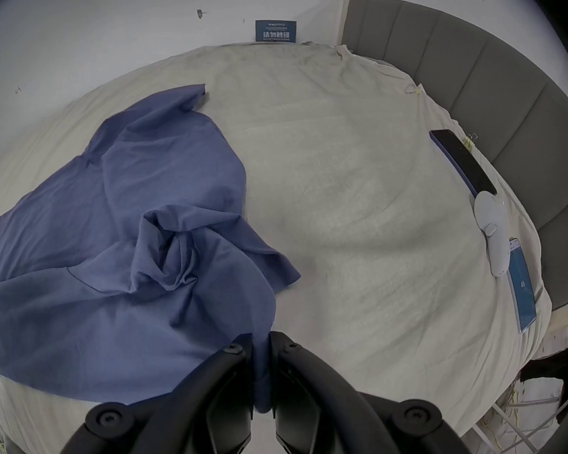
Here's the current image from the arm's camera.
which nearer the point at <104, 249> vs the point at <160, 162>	The point at <104, 249>.
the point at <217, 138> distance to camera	22.6cm.
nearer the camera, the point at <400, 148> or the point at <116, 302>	The point at <116, 302>.
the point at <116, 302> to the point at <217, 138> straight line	20.9cm.
